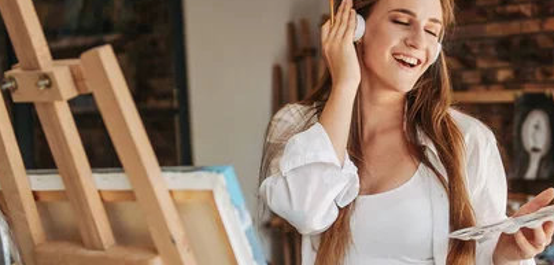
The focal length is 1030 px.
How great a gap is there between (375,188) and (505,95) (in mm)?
2698

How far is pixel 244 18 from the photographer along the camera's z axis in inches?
205

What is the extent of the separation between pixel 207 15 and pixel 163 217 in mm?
3587

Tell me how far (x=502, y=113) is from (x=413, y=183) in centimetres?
276

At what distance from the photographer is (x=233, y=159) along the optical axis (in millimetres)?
5167

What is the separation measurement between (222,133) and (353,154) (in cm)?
312

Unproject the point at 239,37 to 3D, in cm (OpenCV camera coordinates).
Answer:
(-19, -48, 520)

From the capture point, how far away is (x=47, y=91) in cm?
162

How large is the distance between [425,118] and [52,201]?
75cm

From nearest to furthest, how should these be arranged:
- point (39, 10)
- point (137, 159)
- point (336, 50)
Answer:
point (137, 159)
point (336, 50)
point (39, 10)

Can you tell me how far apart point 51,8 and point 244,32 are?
3.37 feet

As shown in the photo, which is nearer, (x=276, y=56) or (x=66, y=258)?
(x=66, y=258)

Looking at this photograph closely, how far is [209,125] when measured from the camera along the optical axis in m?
5.10

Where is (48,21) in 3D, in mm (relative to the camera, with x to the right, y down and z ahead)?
(-1040, -506, 4666)

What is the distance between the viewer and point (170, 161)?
5.08 meters

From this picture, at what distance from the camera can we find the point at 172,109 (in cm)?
506

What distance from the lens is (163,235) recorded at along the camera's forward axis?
5.17 ft

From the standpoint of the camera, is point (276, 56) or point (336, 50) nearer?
point (336, 50)

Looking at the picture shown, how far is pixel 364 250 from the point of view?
1.94 meters

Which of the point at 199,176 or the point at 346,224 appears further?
the point at 346,224

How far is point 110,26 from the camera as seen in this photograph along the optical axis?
4.88 meters

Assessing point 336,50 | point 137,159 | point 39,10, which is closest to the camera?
point 137,159

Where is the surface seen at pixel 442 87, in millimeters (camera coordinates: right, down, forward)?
(337, -92, 2094)
